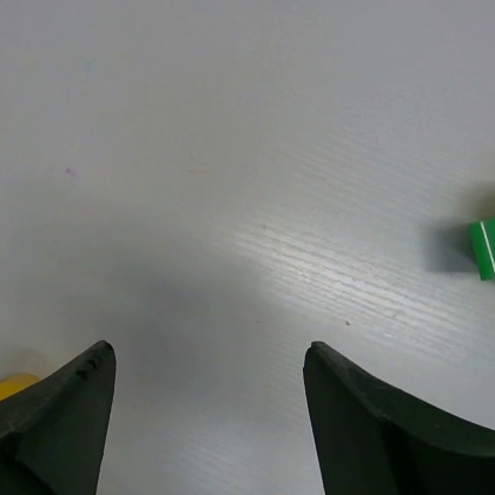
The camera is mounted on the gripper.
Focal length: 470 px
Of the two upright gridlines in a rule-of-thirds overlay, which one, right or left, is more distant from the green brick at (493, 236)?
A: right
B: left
B
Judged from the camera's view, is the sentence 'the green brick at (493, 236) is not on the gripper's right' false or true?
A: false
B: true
A
